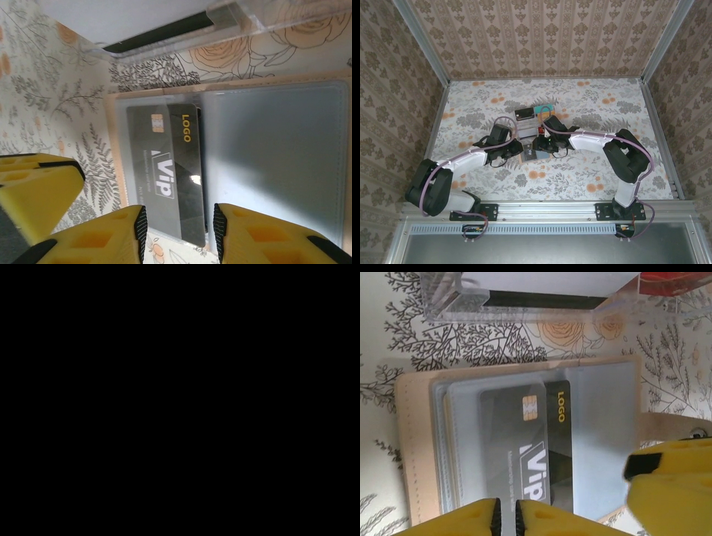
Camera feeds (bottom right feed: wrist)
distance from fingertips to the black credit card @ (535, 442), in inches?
The fingertips are 2.1 in from the black credit card @ (535, 442).
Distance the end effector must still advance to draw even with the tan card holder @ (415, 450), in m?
About 0.028 m along the axis.
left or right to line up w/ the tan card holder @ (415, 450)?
Left!
